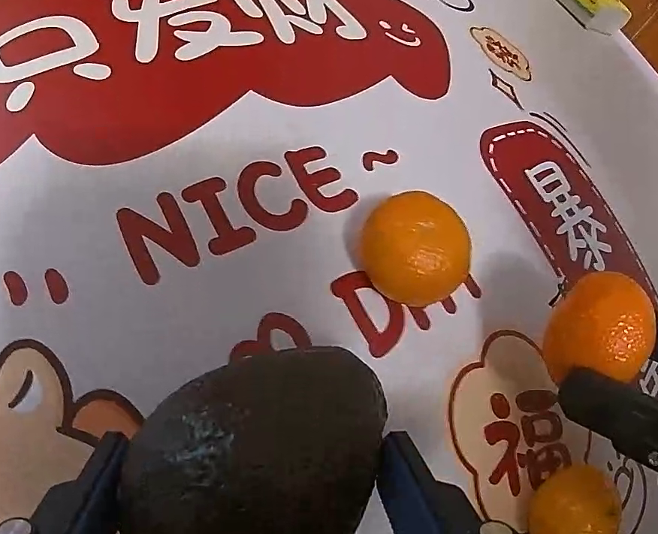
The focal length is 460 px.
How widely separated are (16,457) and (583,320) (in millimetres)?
178

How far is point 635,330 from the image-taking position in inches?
4.91

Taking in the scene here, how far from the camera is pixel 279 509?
0.268ft

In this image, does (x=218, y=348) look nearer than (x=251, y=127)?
Yes

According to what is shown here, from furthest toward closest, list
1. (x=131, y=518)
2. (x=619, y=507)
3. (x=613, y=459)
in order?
(x=613, y=459)
(x=619, y=507)
(x=131, y=518)

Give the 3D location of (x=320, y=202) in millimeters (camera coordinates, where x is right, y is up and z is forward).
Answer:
(-3, 25, 180)

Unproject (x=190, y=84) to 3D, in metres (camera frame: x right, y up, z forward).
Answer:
(-0.058, 0.083, 0.188)

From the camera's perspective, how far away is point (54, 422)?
0.375ft

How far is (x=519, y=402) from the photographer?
0.173 meters

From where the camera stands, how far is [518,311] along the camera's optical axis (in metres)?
0.193

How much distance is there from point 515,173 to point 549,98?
0.112 metres

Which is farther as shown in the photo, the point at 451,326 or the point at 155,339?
the point at 451,326

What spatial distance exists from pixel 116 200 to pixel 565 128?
0.284 metres

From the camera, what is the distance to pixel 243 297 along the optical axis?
0.152 m

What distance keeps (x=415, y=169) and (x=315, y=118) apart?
5.0cm

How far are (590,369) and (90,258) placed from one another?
16.6 cm

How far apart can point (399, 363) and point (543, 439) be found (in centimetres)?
7.6

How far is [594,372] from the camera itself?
0.124 metres

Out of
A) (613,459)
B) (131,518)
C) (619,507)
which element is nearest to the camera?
(131,518)

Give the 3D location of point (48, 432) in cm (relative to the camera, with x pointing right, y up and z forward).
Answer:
(-8.2, -4.8, 11.2)

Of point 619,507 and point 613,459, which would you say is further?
point 613,459

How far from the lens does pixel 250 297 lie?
0.153 meters

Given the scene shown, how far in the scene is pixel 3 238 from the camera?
5.20 inches
